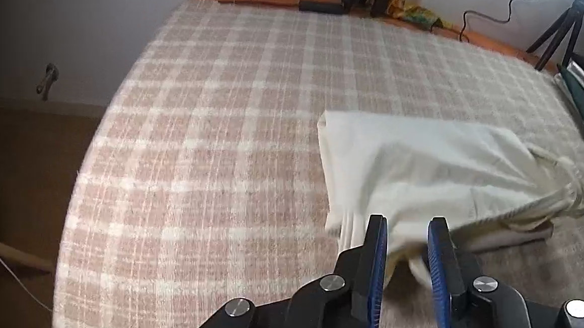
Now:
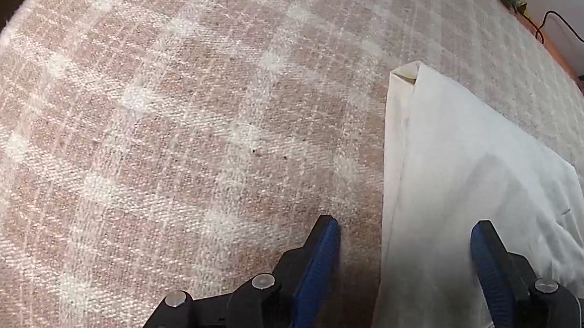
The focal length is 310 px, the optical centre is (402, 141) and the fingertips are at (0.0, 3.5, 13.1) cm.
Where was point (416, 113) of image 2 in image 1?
[331, 141]
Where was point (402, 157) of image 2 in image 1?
[333, 174]
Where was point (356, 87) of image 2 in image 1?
[298, 141]
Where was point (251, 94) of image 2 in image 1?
[238, 165]
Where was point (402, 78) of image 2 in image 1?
[322, 125]
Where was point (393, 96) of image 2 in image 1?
[322, 138]
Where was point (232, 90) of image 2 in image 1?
[228, 166]
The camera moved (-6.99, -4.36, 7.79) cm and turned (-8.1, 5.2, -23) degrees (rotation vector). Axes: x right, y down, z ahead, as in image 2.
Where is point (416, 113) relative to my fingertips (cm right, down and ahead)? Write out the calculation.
Same point in image 1: (331, 141)
Lens distortion: small
Corrected for the turn = (331, 141) rotated by (8.1, -5.2, 23) degrees = (315, 63)
Disparity in x = 315 - 416 = -101 px
Pixels from centre = 315 - 402 = -87 px
Depth = (focal length · move right - pixels from centre · move ahead) / disparity = (310 · (-6.99) - (-87) · 7.79) / (-101) = (-2166.9 - (-677.73)) / (-101) = -1489.17 / (-101) = 14.7 cm
Right of the camera = (x - centre x) · depth / focal length = (416 - 402) · 14.7 / 310 = 0.7 cm
Down from the camera = (y - centre y) · depth / focal length = (113 - 141) · 14.7 / 310 = -1.3 cm
From the fingertips = (right, down, depth) - fingertips = (0.7, -1.3, 14.7) - (0.0, 3.5, 13.1) = (0.7, -4.8, 1.6) cm
Between the fingers? no
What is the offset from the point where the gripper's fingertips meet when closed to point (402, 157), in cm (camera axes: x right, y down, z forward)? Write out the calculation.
Same point in image 1: (333, 174)
Lens distortion: small
Corrected for the turn = (333, 174) rotated by (8.1, -5.2, 23) degrees = (304, 95)
Disparity in x = 304 - 402 = -98 px
Pixels from centre = 304 - 402 = -98 px
Depth = (focal length · move right - pixels from centre · move ahead) / disparity = (310 · (-6.99) - (-98) · 7.79) / (-98) = (-2166.9 - (-763.42)) / (-98) = -1403.48 / (-98) = 14.3 cm
Right of the camera = (x - centre x) · depth / focal length = (402 - 402) · 14.3 / 310 = 0.0 cm
Down from the camera = (y - centre y) · depth / focal length = (157 - 141) · 14.3 / 310 = 0.7 cm
From the fingertips = (right, down, depth) - fingertips = (0.0, 0.7, 14.3) - (0.0, 3.5, 13.1) = (0.0, -2.8, 1.2) cm
Between the fingers? no
